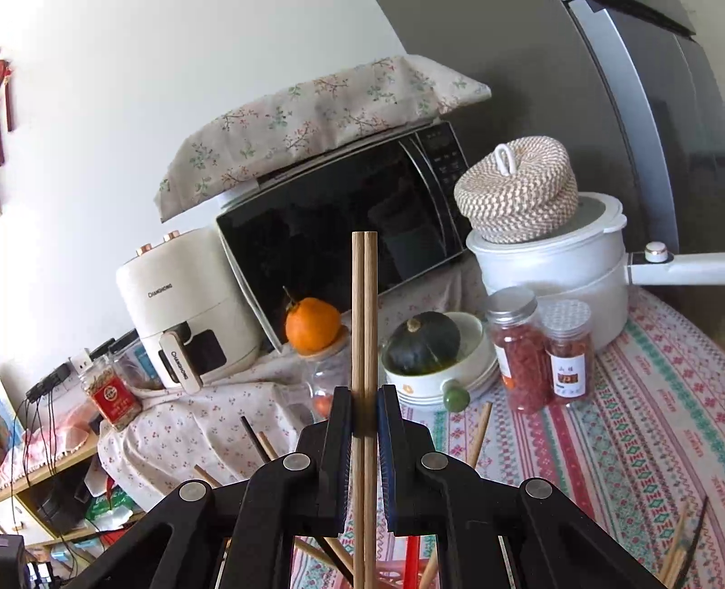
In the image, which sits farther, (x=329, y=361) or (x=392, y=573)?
(x=329, y=361)

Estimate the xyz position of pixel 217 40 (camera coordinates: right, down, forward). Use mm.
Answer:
(-429, -772, 674)

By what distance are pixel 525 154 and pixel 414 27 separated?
628 millimetres

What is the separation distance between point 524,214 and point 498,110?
1.502 feet

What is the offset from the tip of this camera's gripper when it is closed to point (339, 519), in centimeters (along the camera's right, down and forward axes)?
(-0.6, 0.9, -6.9)

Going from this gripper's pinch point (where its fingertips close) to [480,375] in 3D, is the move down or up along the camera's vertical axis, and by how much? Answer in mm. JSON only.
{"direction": "down", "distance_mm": 53}

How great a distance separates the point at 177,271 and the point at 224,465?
1.237ft

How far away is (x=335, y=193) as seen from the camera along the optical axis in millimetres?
529

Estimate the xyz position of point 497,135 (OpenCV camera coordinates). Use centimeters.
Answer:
(31.3, -39.8, 67.0)

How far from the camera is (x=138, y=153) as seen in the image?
0.706 m

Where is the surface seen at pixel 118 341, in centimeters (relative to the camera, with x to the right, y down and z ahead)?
(-56.7, 8.6, 61.4)

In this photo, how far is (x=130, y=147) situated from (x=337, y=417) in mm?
1004

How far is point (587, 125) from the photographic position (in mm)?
434

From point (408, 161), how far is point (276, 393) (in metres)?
0.473

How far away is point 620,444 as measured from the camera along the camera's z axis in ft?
0.819

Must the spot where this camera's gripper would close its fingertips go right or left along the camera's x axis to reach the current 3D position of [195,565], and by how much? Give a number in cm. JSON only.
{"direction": "left", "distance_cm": 3.3}

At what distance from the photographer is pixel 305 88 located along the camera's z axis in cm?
45.6

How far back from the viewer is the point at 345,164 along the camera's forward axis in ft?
1.706

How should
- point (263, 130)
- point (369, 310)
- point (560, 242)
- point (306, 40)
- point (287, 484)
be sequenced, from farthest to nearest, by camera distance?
point (306, 40), point (263, 130), point (560, 242), point (369, 310), point (287, 484)

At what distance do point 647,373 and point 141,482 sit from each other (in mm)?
892

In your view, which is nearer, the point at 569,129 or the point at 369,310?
the point at 369,310

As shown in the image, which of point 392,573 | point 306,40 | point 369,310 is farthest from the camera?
point 306,40

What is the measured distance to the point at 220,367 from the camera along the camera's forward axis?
592mm

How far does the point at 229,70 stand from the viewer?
71.5cm

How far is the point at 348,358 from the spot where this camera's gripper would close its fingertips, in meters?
0.364

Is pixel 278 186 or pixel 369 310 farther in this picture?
pixel 278 186

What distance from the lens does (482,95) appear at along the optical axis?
48.8 centimetres
